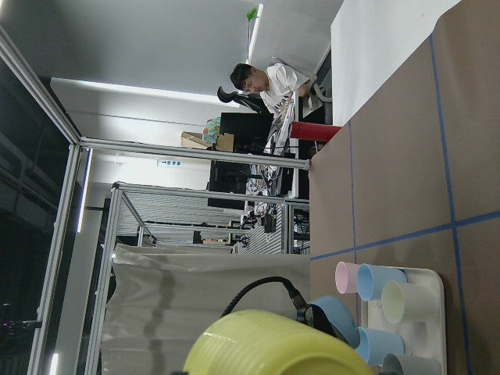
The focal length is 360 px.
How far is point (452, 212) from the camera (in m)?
0.641
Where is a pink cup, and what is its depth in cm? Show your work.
Pixel: (346, 271)
Opposite edges: (345, 292), (348, 262)
Size in pixels = √((348 - 345)² + (292 - 262)²) = 30 px
Physical size ≈ 7.1 cm
Depth = focal length · physical size / size in pixels = 360 · 7.1 / 30 = 85.2 cm
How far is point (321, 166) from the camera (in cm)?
135.6
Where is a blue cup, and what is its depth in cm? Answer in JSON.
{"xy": [377, 343], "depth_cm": 72.5}
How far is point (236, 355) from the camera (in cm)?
25.2
